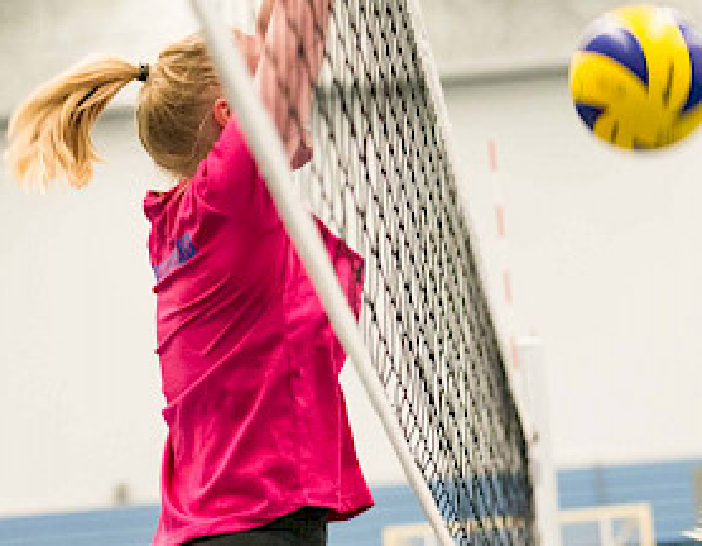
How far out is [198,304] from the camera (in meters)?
2.61

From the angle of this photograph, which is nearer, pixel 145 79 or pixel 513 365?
pixel 145 79

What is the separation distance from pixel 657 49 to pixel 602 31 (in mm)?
188

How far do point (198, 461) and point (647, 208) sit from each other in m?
10.9

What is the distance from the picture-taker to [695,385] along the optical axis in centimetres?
1290

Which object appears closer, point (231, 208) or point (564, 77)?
point (231, 208)

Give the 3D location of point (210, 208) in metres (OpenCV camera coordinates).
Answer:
(-0.19, -0.09, 2.51)

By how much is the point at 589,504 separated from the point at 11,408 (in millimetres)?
4242

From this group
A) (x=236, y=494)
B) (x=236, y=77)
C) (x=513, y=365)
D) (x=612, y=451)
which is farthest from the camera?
(x=612, y=451)

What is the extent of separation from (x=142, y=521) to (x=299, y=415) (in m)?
9.70

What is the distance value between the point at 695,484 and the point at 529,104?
125 inches

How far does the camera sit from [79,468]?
43.4ft

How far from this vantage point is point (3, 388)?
13395 millimetres

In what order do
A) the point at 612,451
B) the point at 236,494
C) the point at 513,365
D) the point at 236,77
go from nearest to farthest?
1. the point at 236,77
2. the point at 236,494
3. the point at 513,365
4. the point at 612,451

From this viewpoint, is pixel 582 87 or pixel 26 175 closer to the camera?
pixel 26 175

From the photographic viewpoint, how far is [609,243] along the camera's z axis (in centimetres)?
1314

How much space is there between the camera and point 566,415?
13.0 m

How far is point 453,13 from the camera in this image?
43.4ft

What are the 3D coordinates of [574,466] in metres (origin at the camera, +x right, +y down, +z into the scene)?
(1.42, 1.23, 11.83)

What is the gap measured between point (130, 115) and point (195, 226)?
11.2 meters

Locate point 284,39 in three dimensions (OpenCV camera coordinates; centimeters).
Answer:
(-8, -29, 229)

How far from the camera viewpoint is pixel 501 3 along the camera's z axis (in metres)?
13.2

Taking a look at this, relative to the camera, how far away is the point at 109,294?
13.4 m
